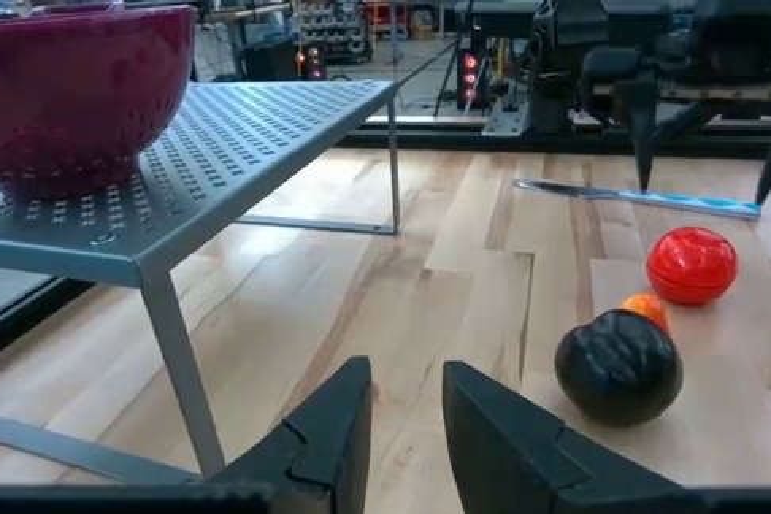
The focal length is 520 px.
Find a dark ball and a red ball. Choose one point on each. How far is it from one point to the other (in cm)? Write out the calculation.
Dark ball: pixel (619, 368), depth ≈ 24.4 cm
Red ball: pixel (694, 265), depth ≈ 33.8 cm
Difference in the image plane ≈ 11.2 cm
Depth difference = 33.8 − 24.4 = 9.4 cm
Distance = √(difference in the image plane² + depth difference²) = √(11.2² + 9.4²) = 14.6 cm
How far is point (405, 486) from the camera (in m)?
0.245
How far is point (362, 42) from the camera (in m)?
5.059
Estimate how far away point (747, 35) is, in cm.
34.2
